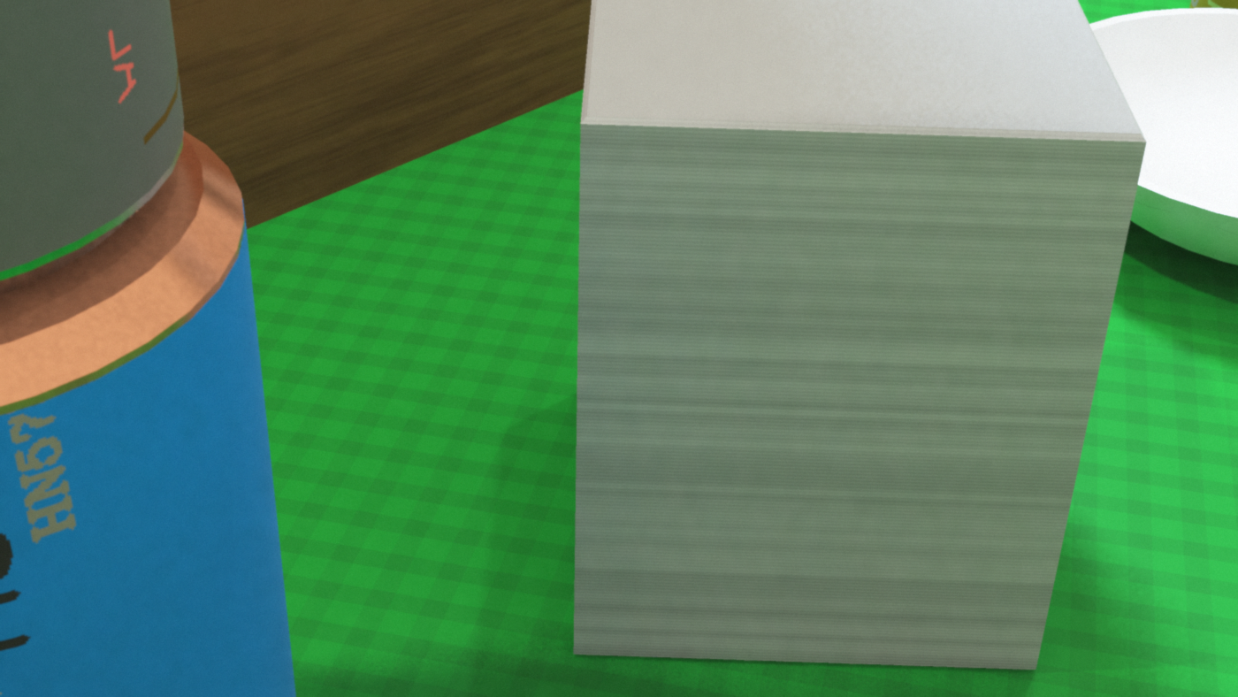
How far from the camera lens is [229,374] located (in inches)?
7.61

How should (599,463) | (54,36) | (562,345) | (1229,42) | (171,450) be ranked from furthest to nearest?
(1229,42), (562,345), (599,463), (171,450), (54,36)

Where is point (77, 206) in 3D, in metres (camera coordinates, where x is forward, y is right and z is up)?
(0.174, -0.053, 0.014)

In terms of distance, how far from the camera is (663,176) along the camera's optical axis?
0.796 feet

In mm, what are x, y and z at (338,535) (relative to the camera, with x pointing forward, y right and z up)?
(317, -50, -33)

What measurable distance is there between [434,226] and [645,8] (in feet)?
0.489

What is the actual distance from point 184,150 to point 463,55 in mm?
237

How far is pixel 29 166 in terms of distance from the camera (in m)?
0.168

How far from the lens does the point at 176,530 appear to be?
0.190 metres

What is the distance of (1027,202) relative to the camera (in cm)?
24.4

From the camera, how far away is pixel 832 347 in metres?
0.257

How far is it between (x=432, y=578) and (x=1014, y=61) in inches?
5.17

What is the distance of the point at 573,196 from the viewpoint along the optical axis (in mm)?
423

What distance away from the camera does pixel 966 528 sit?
0.276 m

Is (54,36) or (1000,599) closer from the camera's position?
(54,36)

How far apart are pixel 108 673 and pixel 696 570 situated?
113mm

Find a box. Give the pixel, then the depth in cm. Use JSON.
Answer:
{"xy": [839, 323], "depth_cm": 25.5}

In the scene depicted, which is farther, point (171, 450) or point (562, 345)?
point (562, 345)
